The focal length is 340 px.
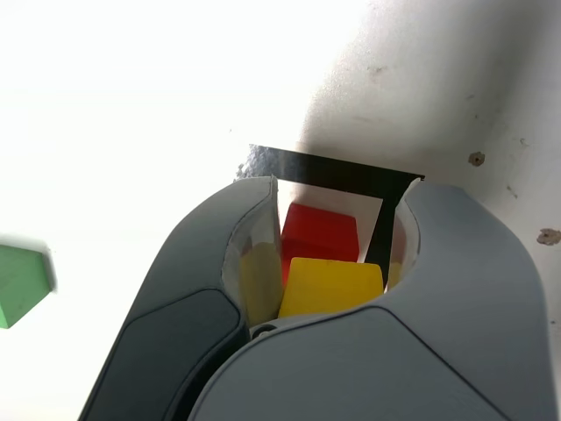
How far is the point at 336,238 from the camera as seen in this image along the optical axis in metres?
0.179

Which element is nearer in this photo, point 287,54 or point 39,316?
point 287,54

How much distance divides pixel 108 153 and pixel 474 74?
20.7cm

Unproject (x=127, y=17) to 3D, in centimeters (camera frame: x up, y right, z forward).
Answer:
(10.0, -7.7, 17.4)

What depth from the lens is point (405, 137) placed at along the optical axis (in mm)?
179

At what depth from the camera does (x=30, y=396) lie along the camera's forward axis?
13.70 inches

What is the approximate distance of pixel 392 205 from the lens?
0.197 meters

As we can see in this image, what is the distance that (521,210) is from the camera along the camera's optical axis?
186 mm

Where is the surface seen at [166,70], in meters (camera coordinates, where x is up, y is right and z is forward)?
(0.075, -0.060, 0.183)

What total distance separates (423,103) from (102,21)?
171mm

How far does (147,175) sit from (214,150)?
0.048 m

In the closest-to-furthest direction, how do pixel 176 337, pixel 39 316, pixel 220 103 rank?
1. pixel 176 337
2. pixel 220 103
3. pixel 39 316

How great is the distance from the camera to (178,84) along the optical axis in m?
0.185

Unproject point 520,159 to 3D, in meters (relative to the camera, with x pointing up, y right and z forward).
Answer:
(0.027, 0.125, 0.175)

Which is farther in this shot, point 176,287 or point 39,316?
point 39,316

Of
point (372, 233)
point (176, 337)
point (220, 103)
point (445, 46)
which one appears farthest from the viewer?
point (372, 233)

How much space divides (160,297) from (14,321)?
0.244 m

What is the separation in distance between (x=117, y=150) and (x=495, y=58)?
0.683ft

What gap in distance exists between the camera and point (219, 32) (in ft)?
0.560

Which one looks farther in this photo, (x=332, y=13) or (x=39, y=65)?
(x=39, y=65)

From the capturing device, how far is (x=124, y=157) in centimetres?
21.0

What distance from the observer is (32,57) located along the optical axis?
0.191 meters

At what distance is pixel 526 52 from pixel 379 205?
0.098 metres
